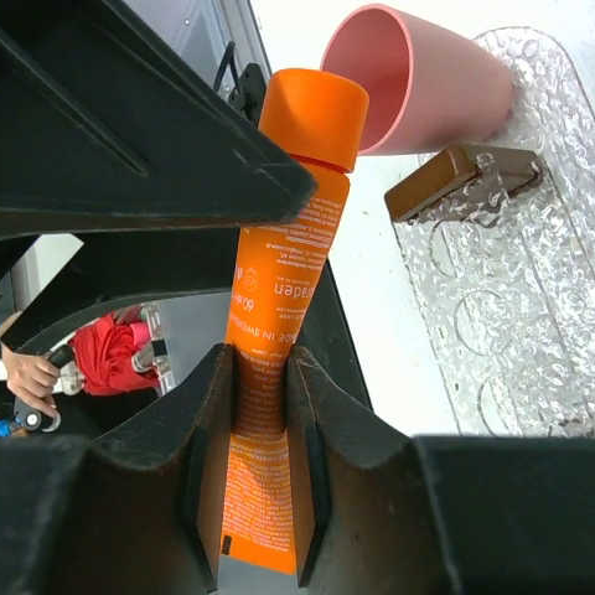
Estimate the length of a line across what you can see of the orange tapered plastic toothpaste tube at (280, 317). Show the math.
Real span ≈ 14.4 cm
Edge pixels: (242, 560), (319, 71)
Span in pixels = √((319 − 242)² + (560 − 71)²) = 495 px
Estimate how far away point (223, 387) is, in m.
0.106
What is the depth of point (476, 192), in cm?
26.1
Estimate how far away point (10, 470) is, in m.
0.032
